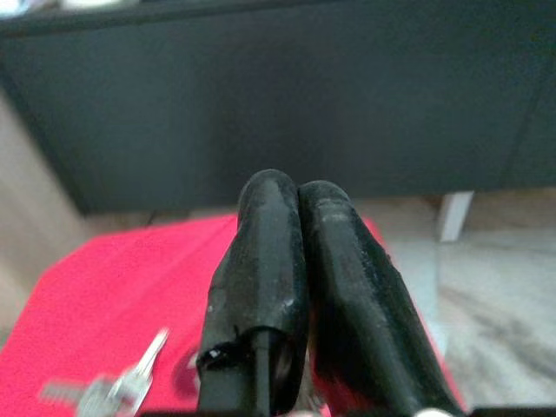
Question: Out of the keys located at (121, 383) and the spot at pixel (268, 62), which one is the farther away?
Answer: spot at pixel (268, 62)

Question: For this image, determine the depth of the spot at pixel (137, 287). Use millimeters.
Answer: 237

Question: Tell me the distance from the viewpoint to the spot at pixel (524, 127). Use millimeters.
Answer: 536

